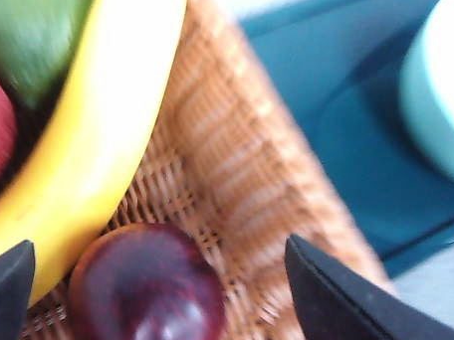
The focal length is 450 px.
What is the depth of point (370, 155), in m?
0.255
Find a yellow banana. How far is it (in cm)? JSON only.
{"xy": [95, 131], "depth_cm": 18.6}
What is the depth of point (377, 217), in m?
0.242
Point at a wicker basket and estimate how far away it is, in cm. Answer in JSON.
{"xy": [234, 161], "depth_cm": 20.5}
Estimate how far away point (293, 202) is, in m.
0.183
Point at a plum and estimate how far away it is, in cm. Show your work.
Pixel: (145, 300)
Endpoints: (67, 301), (223, 301)
Size in pixels = 223 − 67 = 156 px
Actual size ≈ 5.7 cm
Depth = focal length × actual size ÷ size in pixels = 450 × 5.7 ÷ 156 = 16.4 cm
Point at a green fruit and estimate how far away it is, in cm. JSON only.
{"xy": [29, 2], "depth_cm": 19.9}
